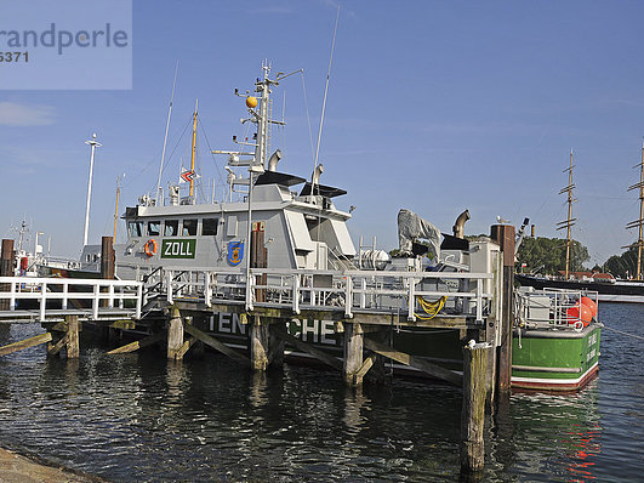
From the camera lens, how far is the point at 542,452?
10.8 meters

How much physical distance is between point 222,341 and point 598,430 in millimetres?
11652

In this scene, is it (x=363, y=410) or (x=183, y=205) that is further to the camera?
(x=183, y=205)

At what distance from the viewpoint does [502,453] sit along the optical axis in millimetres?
10618

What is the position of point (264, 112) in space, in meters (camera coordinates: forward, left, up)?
(21.97, 2.22, 5.01)

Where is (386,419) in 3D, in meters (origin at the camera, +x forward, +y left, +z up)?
(12.39, -1.40, -3.88)

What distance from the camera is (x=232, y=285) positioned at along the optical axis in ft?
53.0

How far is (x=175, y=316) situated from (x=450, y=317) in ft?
28.9

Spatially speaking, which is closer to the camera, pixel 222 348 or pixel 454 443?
pixel 454 443

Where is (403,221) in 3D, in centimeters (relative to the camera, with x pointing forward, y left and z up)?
(1695, -242, 60)

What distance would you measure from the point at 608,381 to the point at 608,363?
172 inches

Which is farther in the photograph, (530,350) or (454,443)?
(530,350)

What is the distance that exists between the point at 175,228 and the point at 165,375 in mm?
6963

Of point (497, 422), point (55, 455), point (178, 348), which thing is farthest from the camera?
point (178, 348)

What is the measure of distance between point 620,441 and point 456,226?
24.4ft

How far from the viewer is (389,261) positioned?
58.7 feet

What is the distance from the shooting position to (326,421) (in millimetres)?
12167

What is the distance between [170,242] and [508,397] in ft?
43.8

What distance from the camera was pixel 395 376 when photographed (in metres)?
16.3

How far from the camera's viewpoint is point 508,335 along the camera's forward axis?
1420cm

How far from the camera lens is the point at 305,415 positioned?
12.6 metres

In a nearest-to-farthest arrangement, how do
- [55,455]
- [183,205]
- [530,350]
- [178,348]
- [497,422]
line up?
1. [55,455]
2. [497,422]
3. [530,350]
4. [178,348]
5. [183,205]

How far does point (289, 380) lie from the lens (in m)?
16.0
